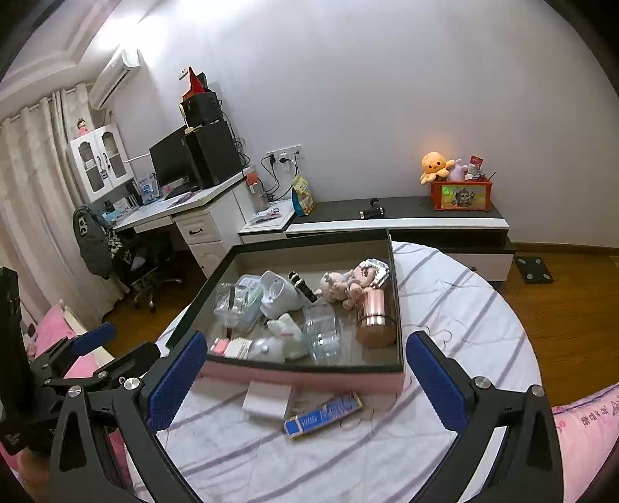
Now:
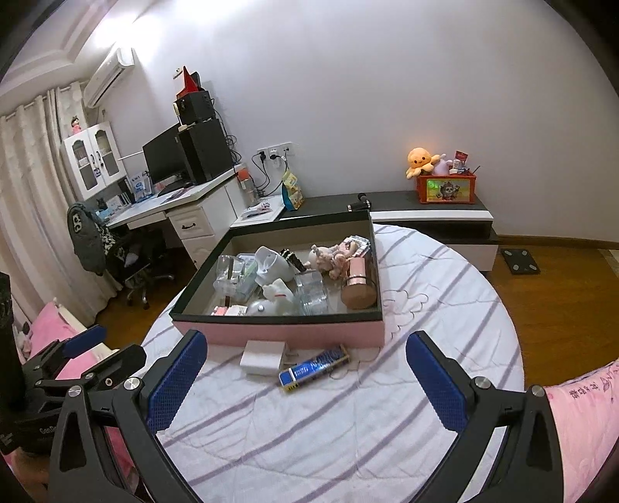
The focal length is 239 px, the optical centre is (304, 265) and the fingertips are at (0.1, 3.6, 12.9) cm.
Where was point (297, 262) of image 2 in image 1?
[307, 290]
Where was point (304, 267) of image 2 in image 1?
[314, 296]
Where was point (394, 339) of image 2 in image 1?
[413, 386]
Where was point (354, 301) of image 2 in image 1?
[370, 338]
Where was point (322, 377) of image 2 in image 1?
[332, 427]
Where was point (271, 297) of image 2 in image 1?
[277, 334]
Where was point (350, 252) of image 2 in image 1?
[367, 280]
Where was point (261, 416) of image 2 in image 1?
[265, 464]
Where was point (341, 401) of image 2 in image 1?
[351, 454]
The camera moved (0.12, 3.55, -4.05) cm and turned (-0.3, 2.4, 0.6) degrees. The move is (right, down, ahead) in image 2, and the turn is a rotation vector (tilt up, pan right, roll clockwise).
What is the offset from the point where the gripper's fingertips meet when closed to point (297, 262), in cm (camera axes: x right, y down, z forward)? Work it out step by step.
In image 1: (307, 290)
Lens distortion: small
With the camera's turn undone = (307, 290) rotated by (0.3, -2.4, -0.6) degrees = (297, 289)
Shift in y = 289 - 262 = 27 px
Pixels from centre = 289 - 265 = 24 px
Depth = (focal length · move down - pixels from centre · move ahead) / shift = (239 · 3.55 - 24 · (-4.05)) / 27 = (848.45 - (-97.2)) / 27 = 945.65 / 27 = 35.0 cm
Right of the camera = (x - centre x) · depth / focal length = (297 - 304) · 35.0 / 239 = -1.0 cm
Down from the camera = (y - centre y) · depth / focal length = (262 - 265) · 35.0 / 239 = -0.4 cm
Offset = (right, down, depth) - fingertips = (-1.0, -0.4, 35.0) - (0.1, 3.6, 12.9) = (-1.1, -4.0, 22.1) cm
Between the fingers? no
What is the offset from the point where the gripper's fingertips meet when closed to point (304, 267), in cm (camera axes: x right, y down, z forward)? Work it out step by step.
In image 1: (314, 296)
Lens distortion: small
With the camera's turn undone = (314, 296) rotated by (0.3, -2.4, -0.6) degrees = (304, 295)
Shift in y = 295 - 267 = 28 px
Pixels from centre = 295 - 265 = 30 px
Depth = (focal length · move down - pixels from centre · move ahead) / shift = (239 · 3.55 - 30 · (-4.05)) / 28 = (848.45 - (-121.5)) / 28 = 969.95 / 28 = 34.6 cm
Right of the camera = (x - centre x) · depth / focal length = (304 - 304) · 34.6 / 239 = 0.0 cm
Down from the camera = (y - centre y) · depth / focal length = (267 - 265) · 34.6 / 239 = 0.3 cm
Offset = (right, down, depth) - fingertips = (0.0, 0.3, 34.6) - (0.1, 3.6, 12.9) = (-0.1, -3.3, 21.7) cm
Between the fingers? no
